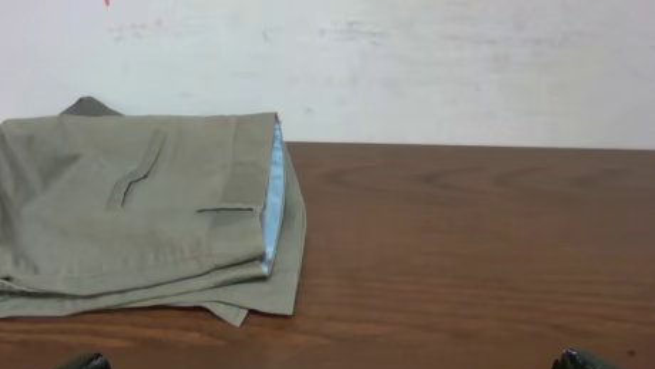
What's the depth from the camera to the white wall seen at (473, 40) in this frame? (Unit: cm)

Roughly 56.2 cm from the viewpoint.

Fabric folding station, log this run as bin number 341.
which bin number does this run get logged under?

Bin 341

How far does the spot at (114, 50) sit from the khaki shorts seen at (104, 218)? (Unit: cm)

approx 27.9 cm

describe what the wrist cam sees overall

A folded garment in khaki or grey-green fabric lies on the left of a brown wooden surface, with a strip of light blue showing at its right edge. The rest of the surface is mostly clear, with a scuffed white wall or panel behind it. Dark tips, probably the gripper's, poke in at the bottom left and bottom right.

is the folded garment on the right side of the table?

No, it's on the left side.

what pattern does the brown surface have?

Wood grain

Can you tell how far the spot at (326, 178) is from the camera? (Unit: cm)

53.1 cm, roughly.

